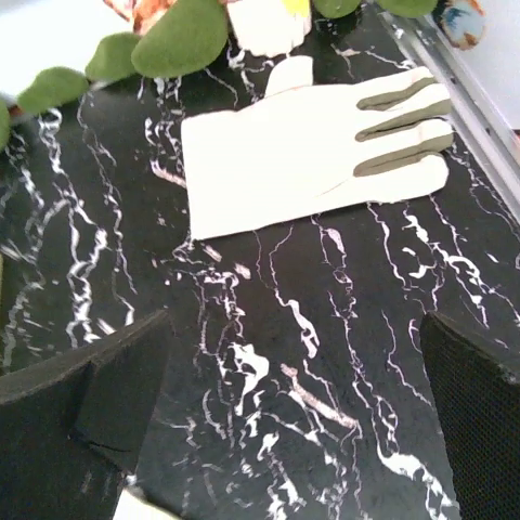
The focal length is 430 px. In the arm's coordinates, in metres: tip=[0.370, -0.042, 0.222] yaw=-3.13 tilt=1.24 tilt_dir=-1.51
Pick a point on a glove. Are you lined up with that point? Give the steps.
Glove: at (321, 148)
Spot straight below the gripper: (337, 382)
Gap right in the image ≈ -0.009 m
Gap up in the image ≈ 0.211 m
Image right, in the arm's axes = (cos(yaw), sin(yaw)) = (cos(-3.13), sin(-3.13)) = (-1.000, -0.012)
Image up, in the arm's axes = (-sin(yaw), cos(yaw)) = (0.012, -1.000)
Move = gap right × image right + gap up × image up = -0.009 × (-1.000, -0.012) + 0.211 × (0.012, -1.000) = (0.012, -0.211) m
Goal = tip + move = (0.370, -0.042) + (0.012, -0.211) = (0.382, -0.253) m
Length of the move = √(0.012² + (-0.211)²) = 0.211 m
Lined up (within 0.02 m)? 0.211 ≥ 0.02, so no
